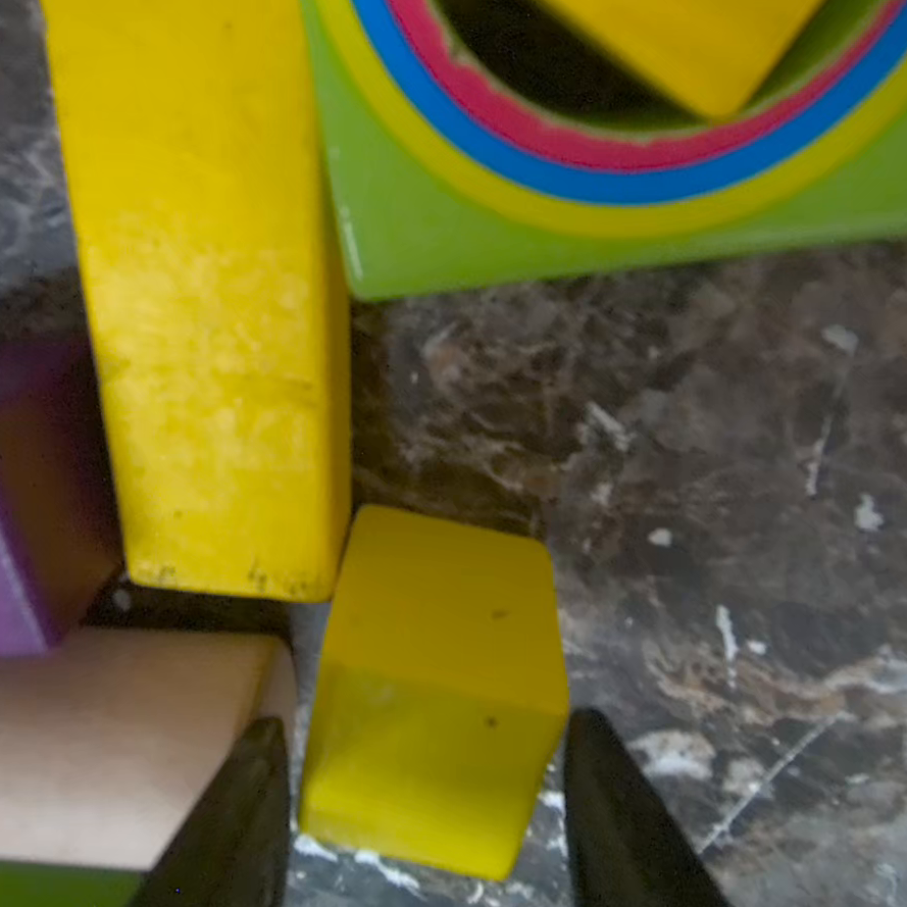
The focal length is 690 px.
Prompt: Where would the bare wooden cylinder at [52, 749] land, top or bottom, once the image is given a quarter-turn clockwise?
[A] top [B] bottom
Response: [A]

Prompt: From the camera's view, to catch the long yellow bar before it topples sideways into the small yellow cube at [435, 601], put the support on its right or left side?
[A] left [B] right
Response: [B]

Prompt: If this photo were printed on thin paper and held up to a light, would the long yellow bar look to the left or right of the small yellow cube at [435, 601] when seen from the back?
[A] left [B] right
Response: [B]

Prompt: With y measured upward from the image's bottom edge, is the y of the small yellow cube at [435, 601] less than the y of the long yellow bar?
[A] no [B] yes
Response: [B]

